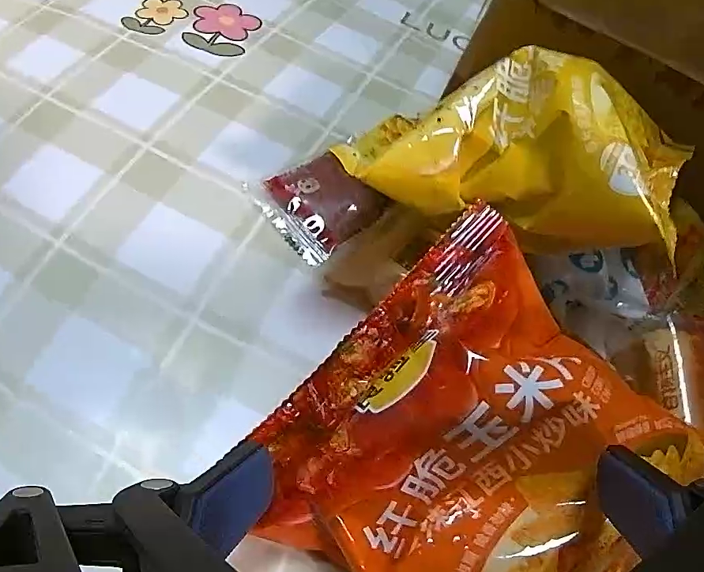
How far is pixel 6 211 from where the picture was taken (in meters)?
0.217

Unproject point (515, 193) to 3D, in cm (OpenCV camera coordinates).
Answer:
(5.2, -3.0, 18.1)

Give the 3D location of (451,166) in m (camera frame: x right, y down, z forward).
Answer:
(0.031, -0.038, 0.184)

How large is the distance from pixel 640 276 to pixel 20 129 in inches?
11.44

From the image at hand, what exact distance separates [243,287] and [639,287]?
16.4cm

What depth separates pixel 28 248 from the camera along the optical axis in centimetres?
21.0

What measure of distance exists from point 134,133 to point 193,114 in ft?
0.103

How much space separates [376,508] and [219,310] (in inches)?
3.98

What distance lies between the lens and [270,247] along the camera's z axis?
24.1cm

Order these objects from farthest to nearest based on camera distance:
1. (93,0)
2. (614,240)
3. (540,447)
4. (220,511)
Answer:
(93,0) → (614,240) → (540,447) → (220,511)

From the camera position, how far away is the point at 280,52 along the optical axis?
0.315 metres

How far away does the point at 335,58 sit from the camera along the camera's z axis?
325 millimetres

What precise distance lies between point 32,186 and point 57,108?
51 mm

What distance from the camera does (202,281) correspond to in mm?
224

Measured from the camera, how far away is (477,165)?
7.17 inches

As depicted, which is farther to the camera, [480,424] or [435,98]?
[435,98]

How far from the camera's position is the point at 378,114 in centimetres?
30.6

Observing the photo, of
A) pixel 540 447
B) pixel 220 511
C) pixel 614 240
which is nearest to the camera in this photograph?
pixel 220 511

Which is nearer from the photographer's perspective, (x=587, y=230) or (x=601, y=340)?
(x=587, y=230)

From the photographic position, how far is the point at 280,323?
0.222 meters

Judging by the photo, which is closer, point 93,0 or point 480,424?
point 480,424

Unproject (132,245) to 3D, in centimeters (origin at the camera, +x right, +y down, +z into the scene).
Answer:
(-8.8, -1.7, 22.4)

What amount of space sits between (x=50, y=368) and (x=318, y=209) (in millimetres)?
122
